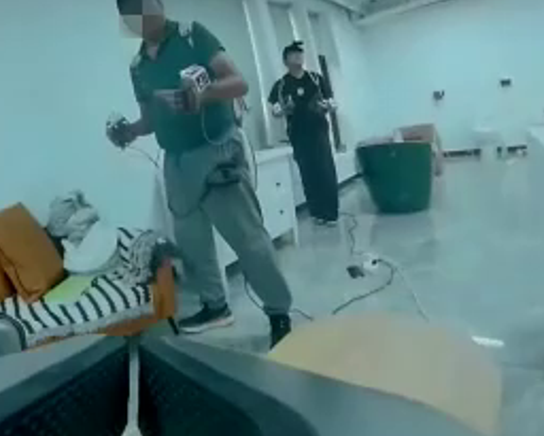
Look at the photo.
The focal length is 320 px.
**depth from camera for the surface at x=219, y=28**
Roughly 2952 mm.

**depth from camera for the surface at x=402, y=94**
Roughly 5356 mm.

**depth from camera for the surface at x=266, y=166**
Roughly 2409 mm.

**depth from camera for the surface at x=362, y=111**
Roughly 5252 mm.

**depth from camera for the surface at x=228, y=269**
Roughly 2399 mm.

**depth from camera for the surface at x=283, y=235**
Roughly 2817 mm.

